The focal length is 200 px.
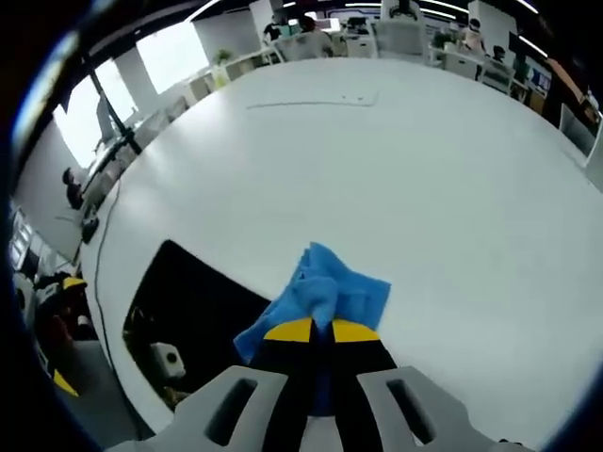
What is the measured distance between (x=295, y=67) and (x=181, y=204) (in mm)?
748

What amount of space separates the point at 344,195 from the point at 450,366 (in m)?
0.179

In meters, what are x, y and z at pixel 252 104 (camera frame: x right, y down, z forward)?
(-0.146, -0.304, 0.394)

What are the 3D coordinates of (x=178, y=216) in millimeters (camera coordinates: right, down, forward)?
(-179, -20, 222)

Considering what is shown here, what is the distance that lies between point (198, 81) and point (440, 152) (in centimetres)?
473.7

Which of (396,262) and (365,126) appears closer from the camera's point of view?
(396,262)

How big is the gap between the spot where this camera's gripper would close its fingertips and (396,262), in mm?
65

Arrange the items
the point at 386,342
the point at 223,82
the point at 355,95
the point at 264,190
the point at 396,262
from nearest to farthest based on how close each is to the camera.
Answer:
the point at 386,342 < the point at 396,262 < the point at 264,190 < the point at 355,95 < the point at 223,82

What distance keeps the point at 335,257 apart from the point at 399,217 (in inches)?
2.99

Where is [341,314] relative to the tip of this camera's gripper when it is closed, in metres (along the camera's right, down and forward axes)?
(0.006, -0.006, -0.017)

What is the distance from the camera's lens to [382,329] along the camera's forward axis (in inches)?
4.78

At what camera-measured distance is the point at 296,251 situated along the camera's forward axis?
16.6 cm

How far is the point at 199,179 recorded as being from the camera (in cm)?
25.6

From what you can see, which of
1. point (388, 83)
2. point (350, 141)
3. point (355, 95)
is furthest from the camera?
point (388, 83)

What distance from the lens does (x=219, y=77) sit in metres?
2.468

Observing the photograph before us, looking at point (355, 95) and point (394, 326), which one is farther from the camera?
point (355, 95)

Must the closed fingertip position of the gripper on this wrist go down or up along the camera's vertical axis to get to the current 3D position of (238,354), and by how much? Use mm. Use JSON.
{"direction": "down", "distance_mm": 37}

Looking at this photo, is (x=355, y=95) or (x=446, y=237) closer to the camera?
(x=446, y=237)

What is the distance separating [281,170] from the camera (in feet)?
0.740

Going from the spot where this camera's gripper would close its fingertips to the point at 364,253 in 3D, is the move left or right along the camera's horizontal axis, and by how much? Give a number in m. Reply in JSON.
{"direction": "right", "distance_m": 0.030}

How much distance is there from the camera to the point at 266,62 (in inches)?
115.06

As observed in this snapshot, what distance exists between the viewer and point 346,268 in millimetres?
129

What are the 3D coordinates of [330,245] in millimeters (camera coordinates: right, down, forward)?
(15, 12, 163)

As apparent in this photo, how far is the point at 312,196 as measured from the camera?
0.196 m

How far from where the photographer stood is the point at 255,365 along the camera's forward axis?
61 mm

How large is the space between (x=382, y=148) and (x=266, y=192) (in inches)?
5.90

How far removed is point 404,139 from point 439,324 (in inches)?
8.82
